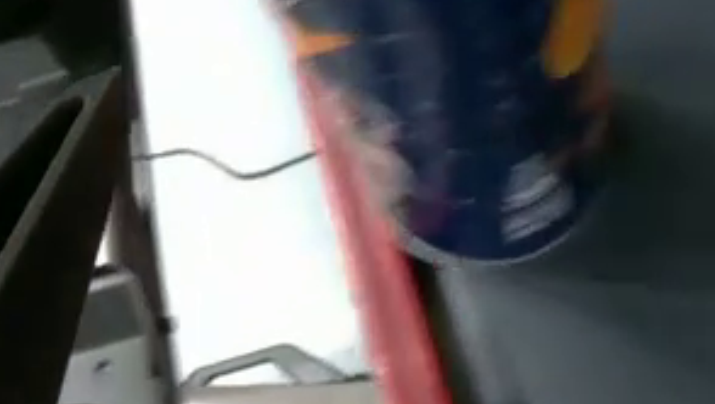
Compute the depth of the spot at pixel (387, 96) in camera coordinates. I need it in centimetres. Approx. 15.3 centimetres
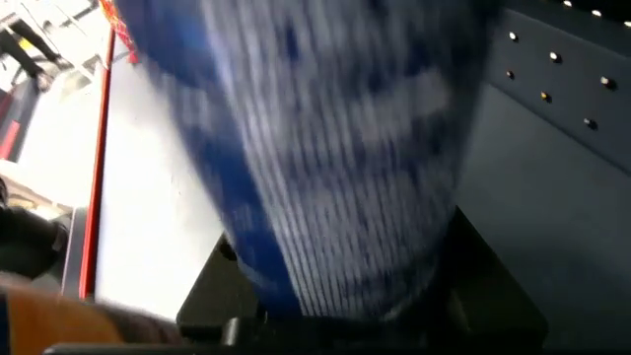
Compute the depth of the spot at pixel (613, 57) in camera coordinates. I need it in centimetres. Approx. 12.6 centimetres
